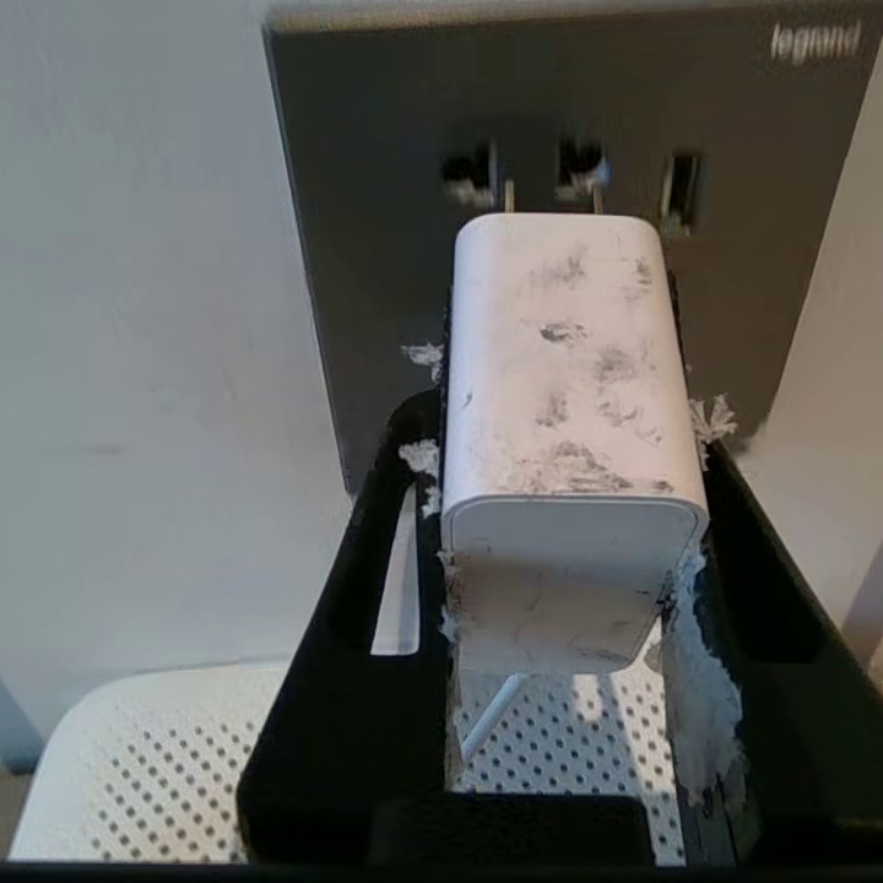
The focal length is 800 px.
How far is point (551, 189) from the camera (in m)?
0.12
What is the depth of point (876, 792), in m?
0.07
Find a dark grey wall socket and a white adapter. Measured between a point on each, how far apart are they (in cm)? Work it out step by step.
Dark grey wall socket: pixel (664, 114), depth ≈ 11.0 cm
White adapter: pixel (577, 516), depth ≈ 8.7 cm
Offset in the image plane ≈ 5.6 cm
Depth offset = 11.0 - 8.7 = 2.3 cm
Total distance = √(offset in the image plane² + depth offset²) = √(5.6² + 2.3²) = 6.1 cm
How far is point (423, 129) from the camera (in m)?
0.11
